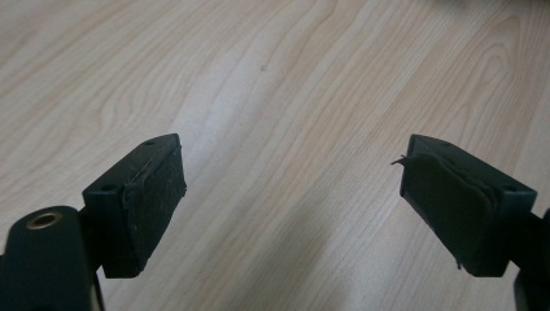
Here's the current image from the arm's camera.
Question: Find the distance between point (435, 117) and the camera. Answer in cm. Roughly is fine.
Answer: 17

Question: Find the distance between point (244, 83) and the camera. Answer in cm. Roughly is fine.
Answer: 17

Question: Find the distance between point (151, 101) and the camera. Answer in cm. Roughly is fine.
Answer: 16

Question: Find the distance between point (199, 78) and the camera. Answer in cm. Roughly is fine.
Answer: 16

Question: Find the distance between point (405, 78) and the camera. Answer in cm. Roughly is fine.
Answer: 18

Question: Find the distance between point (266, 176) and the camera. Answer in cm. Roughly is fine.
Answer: 14

